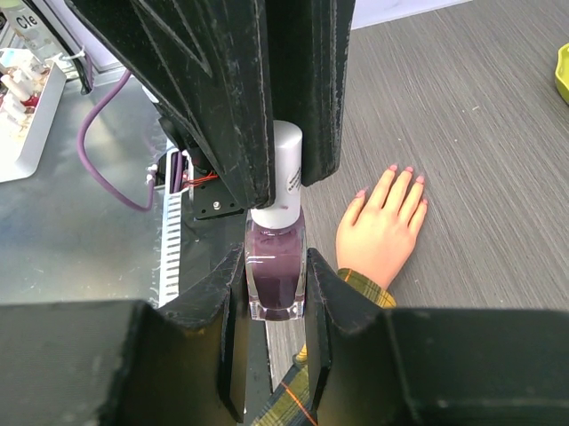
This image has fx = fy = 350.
The range from the camera to the spot at [405, 172] is 43.9 cm.
The straight-line distance between the bottle located at [276, 272] and the spot at [467, 152] is 43.2 cm.
Relative to the camera, the spot at [399, 237] sits at a depth of 38.4 cm.
Seen from the camera, the spot at [90, 177] lies at a depth of 55.2 cm.
A straight line from the spot at [90, 177] to the spot at [399, 237] would be 47.7 cm long.
